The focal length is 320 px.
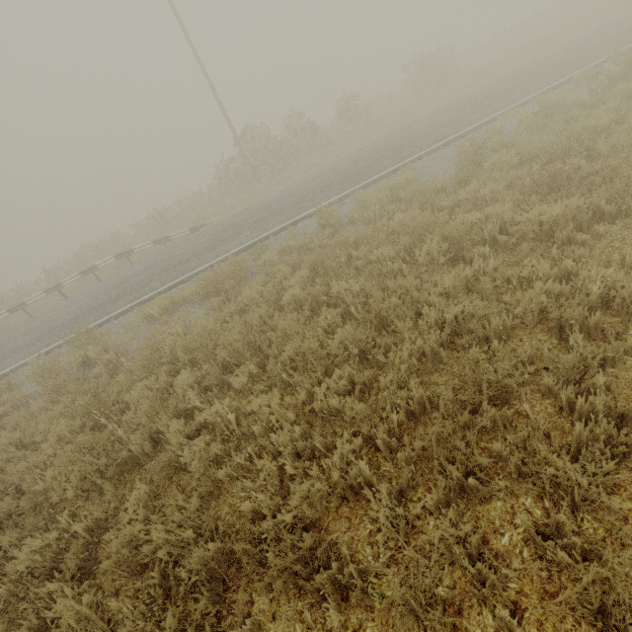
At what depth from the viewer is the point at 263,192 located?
1905 centimetres

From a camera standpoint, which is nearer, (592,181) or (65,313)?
(592,181)

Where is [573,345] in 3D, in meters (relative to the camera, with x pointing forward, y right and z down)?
(3.15, 2.56, 0.29)

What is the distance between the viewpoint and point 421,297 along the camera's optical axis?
4.48 meters

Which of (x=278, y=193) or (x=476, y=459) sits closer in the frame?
(x=476, y=459)

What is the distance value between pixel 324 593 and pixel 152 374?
4639 millimetres

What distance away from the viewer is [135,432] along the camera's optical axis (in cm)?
484

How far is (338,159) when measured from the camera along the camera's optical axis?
55.3 ft

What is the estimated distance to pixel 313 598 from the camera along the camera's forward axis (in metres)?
2.49

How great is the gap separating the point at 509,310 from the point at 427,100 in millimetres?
21667

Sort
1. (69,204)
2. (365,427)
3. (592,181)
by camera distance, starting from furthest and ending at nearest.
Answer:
(69,204), (592,181), (365,427)

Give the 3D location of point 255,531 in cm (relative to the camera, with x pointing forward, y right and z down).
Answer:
(284, -55, 194)

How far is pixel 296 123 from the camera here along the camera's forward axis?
2347 cm

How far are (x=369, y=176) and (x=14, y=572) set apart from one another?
11992 millimetres

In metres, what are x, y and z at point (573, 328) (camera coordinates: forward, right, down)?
(3.10, 2.52, 0.12)

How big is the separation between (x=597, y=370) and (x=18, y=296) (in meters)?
27.3

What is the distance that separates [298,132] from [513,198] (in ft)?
63.8

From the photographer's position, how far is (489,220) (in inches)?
214

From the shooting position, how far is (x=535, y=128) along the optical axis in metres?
7.98

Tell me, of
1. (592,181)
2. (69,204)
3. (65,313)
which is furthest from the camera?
(69,204)

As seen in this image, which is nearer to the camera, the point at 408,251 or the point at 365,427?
the point at 365,427
